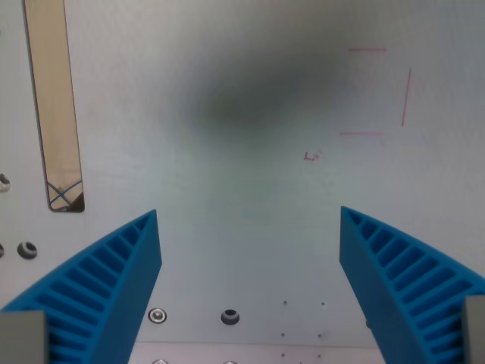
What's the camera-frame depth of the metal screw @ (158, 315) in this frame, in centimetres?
approximately 44.4 centimetres
